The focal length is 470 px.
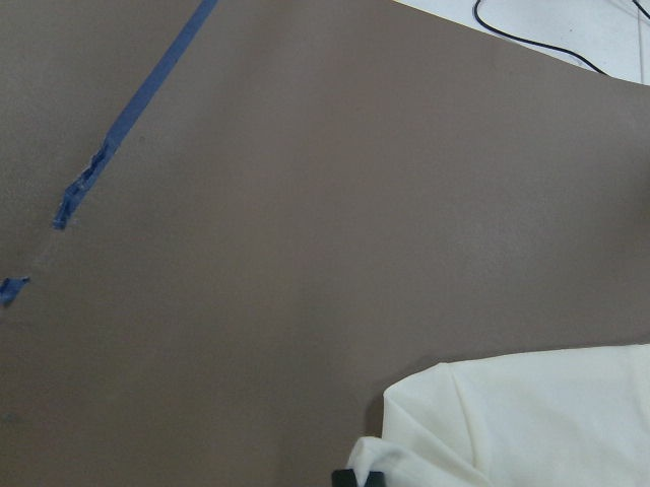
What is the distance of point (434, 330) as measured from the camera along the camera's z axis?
240mm

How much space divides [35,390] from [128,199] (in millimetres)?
99

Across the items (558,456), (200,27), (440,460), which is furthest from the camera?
(200,27)

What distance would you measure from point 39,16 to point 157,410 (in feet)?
0.833

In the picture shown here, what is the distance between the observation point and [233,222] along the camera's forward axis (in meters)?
0.249

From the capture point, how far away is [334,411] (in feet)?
0.703

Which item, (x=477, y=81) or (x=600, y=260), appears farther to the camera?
(x=477, y=81)

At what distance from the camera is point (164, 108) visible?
0.902 feet

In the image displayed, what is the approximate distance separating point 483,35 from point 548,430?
0.911 ft

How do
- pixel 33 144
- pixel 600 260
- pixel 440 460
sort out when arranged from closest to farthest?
1. pixel 440 460
2. pixel 33 144
3. pixel 600 260

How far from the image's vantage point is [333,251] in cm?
25.1

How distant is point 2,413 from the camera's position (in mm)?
192

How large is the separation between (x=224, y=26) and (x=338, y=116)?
0.101 metres

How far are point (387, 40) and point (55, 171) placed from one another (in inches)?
9.07

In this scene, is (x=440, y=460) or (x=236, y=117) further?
(x=236, y=117)

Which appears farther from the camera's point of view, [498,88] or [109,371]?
[498,88]

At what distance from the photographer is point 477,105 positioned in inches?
12.53

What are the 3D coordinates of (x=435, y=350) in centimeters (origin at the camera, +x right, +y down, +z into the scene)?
(5.5, 5.2, 23.5)

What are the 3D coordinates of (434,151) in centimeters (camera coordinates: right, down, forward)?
(6.8, -5.9, 29.4)

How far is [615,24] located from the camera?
0.566 metres

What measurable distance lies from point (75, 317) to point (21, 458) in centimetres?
6.0

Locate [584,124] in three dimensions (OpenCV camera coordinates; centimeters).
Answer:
(18.0, -8.5, 32.7)

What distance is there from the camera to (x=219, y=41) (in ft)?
1.005
